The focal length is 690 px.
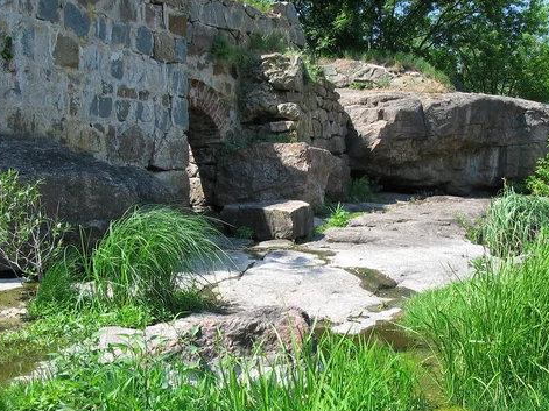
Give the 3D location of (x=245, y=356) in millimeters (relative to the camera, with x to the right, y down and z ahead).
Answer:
(-122, 633, 2884)

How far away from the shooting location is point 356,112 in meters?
12.3

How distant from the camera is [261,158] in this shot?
8665mm

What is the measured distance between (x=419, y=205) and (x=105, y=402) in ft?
28.9

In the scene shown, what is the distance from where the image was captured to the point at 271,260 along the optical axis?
6.11 m

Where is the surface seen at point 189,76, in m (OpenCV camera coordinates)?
(-1.05, -1.59, 8.50)

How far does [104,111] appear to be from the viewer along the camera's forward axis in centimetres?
633

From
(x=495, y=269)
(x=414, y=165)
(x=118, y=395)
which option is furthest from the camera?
(x=414, y=165)

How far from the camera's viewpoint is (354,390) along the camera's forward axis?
236 cm

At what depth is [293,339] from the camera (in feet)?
8.40

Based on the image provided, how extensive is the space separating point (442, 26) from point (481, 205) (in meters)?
9.84

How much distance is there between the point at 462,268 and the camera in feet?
19.4

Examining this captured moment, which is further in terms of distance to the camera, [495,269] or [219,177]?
[219,177]

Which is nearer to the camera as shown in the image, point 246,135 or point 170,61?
point 170,61

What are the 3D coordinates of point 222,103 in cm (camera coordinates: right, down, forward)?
(-70, -136, 915)

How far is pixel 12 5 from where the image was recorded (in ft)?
18.0

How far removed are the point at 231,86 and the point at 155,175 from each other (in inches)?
119

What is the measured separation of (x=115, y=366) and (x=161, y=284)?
1.43m

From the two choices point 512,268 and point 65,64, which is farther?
point 65,64

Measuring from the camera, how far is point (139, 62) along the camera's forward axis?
6.67 metres

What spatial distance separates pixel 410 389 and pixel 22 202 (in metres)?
2.77

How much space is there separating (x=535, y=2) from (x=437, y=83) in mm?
6873

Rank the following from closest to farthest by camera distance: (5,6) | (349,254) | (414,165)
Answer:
1. (5,6)
2. (349,254)
3. (414,165)
